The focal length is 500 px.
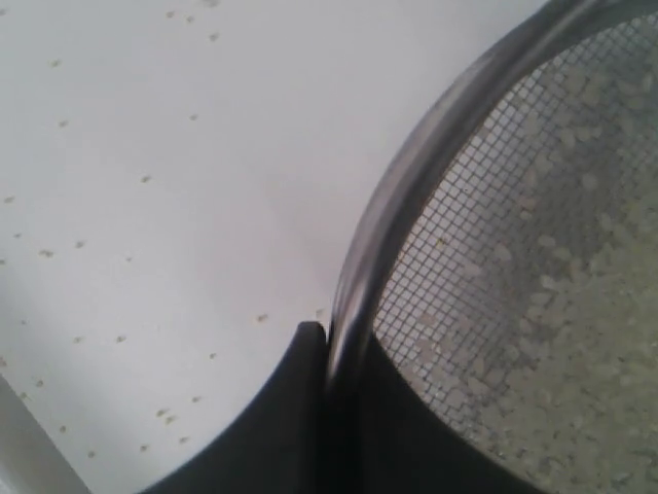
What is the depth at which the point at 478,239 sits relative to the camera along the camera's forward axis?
0.14m

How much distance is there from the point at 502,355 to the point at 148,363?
10.6 cm

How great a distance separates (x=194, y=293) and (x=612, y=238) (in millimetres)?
122

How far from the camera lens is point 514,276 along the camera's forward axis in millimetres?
146

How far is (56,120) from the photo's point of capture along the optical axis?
0.15m

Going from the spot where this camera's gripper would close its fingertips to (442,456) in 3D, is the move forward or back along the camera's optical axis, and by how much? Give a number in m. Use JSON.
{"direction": "back", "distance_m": 0.053}

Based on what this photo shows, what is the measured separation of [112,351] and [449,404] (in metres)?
0.10

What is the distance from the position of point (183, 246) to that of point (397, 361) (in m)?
0.07

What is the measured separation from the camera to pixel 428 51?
0.483 feet

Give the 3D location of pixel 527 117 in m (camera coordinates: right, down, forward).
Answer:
(0.055, -0.029, 0.141)

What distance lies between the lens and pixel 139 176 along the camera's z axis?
15.1 cm

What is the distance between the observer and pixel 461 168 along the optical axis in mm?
144

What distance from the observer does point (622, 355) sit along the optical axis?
0.487 feet

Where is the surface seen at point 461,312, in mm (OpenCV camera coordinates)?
(39, 26, 148)

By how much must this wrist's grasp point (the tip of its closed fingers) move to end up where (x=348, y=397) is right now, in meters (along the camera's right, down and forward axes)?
(0.002, 0.000, -0.026)

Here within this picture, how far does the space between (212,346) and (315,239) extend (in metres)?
0.04

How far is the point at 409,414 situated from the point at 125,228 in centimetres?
10.7

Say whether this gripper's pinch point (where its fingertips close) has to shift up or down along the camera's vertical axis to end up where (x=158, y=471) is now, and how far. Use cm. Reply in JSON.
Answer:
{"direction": "down", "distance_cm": 4.5}

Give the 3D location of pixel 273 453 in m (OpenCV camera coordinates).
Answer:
(-0.007, 0.030, 0.068)

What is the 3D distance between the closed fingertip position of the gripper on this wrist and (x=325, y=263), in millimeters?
38

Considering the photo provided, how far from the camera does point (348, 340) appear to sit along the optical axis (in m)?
0.09

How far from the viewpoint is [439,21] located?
147mm
